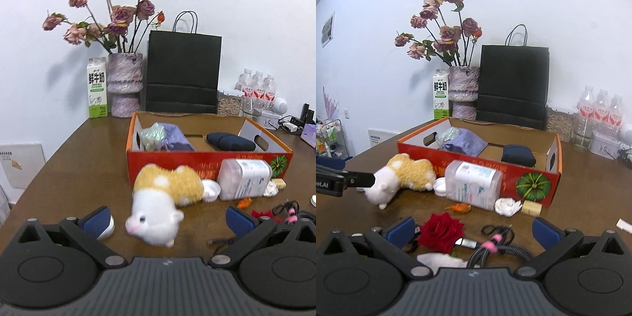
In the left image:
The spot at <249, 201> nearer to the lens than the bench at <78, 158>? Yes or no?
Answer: Yes.
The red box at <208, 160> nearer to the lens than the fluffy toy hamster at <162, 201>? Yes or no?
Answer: No.
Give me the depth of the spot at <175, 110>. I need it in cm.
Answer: The spot at <175, 110> is at a depth of 64.7 cm.
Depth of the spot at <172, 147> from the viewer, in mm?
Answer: Seen from the camera, the spot at <172, 147> lies at a depth of 372 mm.
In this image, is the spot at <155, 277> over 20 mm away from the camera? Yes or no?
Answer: Yes.
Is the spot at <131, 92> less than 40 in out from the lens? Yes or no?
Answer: Yes.
